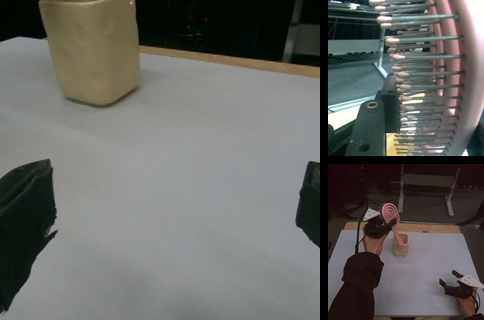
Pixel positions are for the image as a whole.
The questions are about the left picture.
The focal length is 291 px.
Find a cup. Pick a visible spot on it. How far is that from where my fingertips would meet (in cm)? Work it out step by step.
Where the fingertips would meet: pixel (169, 176), depth: about 11.2 cm
Cup: pixel (91, 51), depth: about 29.4 cm
Ahead = object depth - fingertip depth = 29.4 - 11.2 = 18.2 cm
Right of the fingertips: about -6.5 cm
Down from the fingertips: about -11.7 cm
Distance = sqrt(ahead^2 + right^2 + down^2) = sqrt(18.2^2 + (-6.5)^2 + (-11.7)^2) = 22.6 cm
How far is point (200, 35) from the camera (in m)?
1.842
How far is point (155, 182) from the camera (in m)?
0.228
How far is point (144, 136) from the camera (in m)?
0.283
